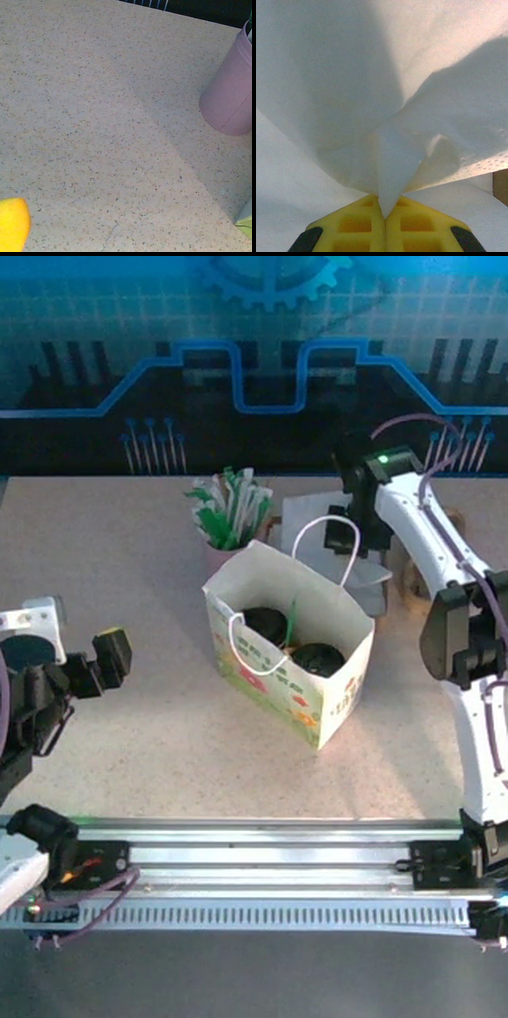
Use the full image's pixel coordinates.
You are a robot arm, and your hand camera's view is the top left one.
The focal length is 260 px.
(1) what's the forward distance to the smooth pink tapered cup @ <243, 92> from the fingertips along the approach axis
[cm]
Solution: The smooth pink tapered cup @ <243, 92> is 27 centimetres ahead.
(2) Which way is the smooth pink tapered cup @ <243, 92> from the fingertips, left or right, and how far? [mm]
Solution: My estimate is 118 millimetres right.
